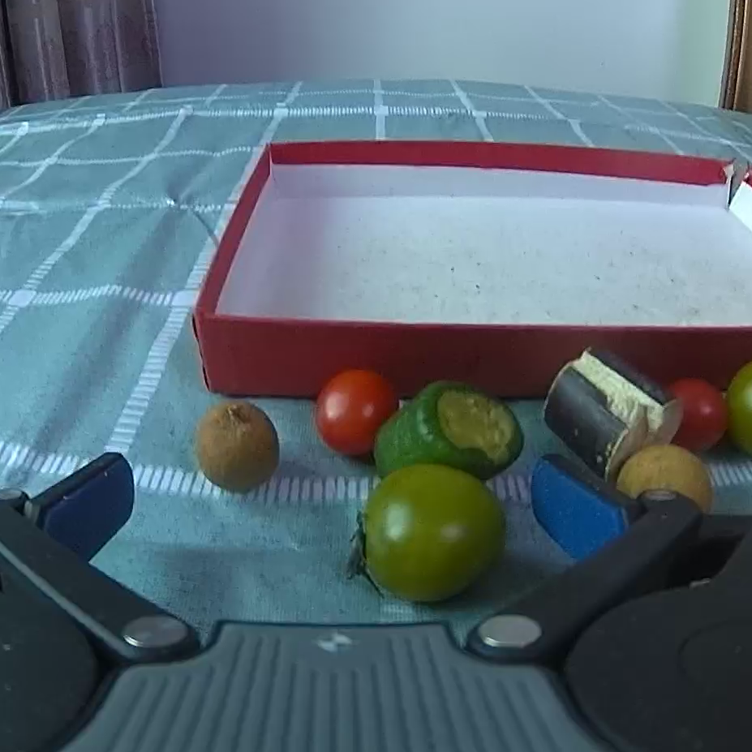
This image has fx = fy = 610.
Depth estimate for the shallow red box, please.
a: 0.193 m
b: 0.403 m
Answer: a
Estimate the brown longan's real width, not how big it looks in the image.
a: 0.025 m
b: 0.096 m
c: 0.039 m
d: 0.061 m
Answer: a
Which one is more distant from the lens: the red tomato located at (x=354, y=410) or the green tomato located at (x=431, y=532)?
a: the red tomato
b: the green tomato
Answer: a
